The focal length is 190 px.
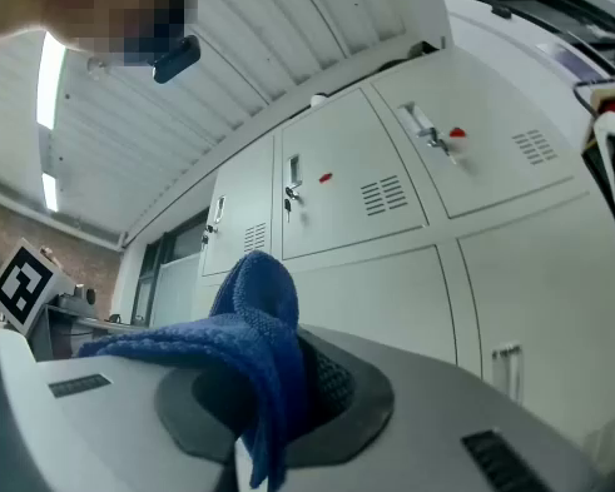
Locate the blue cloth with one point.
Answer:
(243, 336)

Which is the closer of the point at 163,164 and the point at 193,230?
the point at 163,164

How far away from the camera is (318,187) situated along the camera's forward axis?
0.382m

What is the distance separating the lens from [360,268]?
11.51 inches

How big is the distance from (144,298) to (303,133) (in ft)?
12.519

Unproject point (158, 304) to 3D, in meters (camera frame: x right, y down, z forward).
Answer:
(-2.314, 0.996, 2.410)

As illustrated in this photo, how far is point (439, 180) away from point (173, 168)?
250.8 centimetres

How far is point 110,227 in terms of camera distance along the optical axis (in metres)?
2.632

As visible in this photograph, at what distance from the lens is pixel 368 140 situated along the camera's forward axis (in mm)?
351

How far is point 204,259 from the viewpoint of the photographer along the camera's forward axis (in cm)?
51.7

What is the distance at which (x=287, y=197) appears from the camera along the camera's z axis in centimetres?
41.8

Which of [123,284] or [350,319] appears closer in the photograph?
[350,319]

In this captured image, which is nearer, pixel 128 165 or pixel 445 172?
pixel 445 172

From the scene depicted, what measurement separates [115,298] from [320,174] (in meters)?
4.490

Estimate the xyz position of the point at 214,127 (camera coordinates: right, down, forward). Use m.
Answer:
(-0.853, -1.123, 1.440)

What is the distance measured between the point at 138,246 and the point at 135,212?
85.0 cm

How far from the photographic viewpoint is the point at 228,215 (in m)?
0.521

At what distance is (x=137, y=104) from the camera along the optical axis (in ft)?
3.213
